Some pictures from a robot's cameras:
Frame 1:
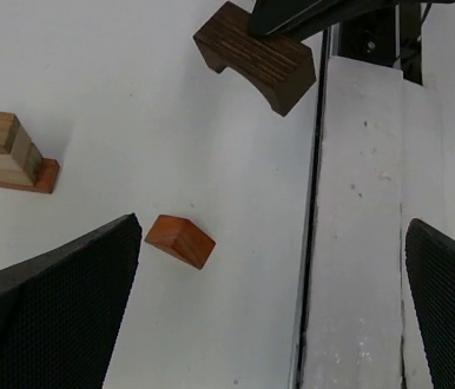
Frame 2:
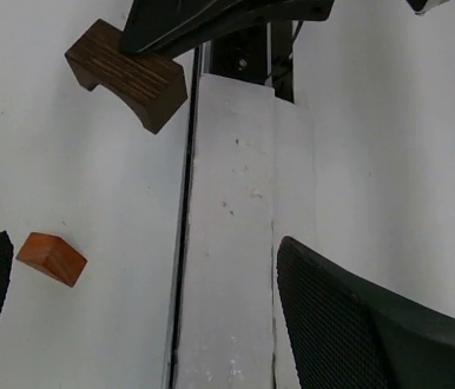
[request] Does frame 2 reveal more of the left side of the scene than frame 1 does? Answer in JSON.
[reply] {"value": "no"}
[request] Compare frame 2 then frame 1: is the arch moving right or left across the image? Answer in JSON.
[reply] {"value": "right"}
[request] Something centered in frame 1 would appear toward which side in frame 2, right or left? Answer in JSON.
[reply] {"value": "left"}
